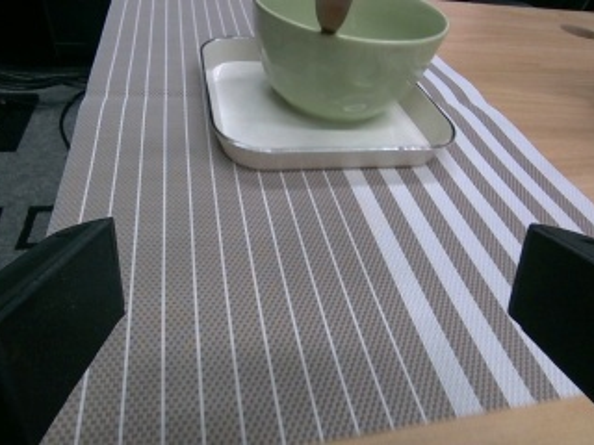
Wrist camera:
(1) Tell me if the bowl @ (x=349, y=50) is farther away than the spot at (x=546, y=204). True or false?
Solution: false
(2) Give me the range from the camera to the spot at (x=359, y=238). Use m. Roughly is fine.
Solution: 0.20 meters
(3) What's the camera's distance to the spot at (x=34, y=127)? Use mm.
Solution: 1203 millimeters
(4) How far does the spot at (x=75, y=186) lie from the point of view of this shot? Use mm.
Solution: 200 millimeters
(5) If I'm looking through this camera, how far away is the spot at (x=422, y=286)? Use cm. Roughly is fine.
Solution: 19 centimeters
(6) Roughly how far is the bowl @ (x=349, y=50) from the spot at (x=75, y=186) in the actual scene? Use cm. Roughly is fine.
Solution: 16 centimeters
